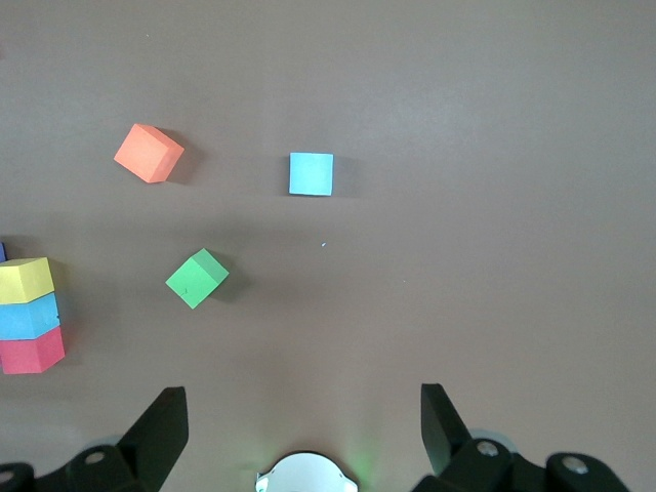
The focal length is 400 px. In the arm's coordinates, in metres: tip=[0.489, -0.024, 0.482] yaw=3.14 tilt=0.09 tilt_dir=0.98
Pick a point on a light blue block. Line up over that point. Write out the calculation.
Light blue block: pixel (311, 169)
Where the gripper would land: (335, 226)
Error right in the image ~ -0.032 m
Error up in the image ~ 0.091 m
Image right, in the arm's axes = (cos(yaw), sin(yaw)) = (cos(3.14), sin(3.14)) = (-1.000, 0.002)
Image up, in the arm's axes = (-sin(yaw), cos(yaw)) = (-0.002, -1.000)
Move = error right * image right + error up * image up = -0.032 * (-1.000, 0.002) + 0.091 * (-0.002, -1.000) = (0.032, -0.091) m
Target = tip + move = (0.489, -0.024) + (0.032, -0.091) = (0.521, -0.115) m
Length of the move = sqrt(0.032**2 + (-0.091)**2) = 0.096 m
Lined up before the move (within 0.02 m)? 0.096 >= 0.02, so no
